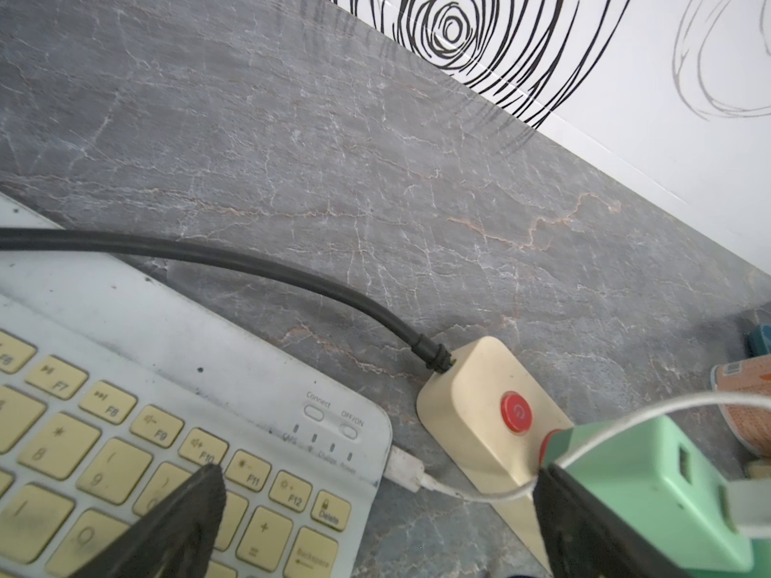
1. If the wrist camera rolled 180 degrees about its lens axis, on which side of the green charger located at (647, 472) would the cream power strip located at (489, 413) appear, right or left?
right
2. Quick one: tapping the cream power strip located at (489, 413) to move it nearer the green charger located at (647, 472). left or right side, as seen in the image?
left
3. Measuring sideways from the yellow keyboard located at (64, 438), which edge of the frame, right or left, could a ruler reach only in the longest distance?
right
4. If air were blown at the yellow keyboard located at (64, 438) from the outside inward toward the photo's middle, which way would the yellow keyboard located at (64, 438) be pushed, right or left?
right
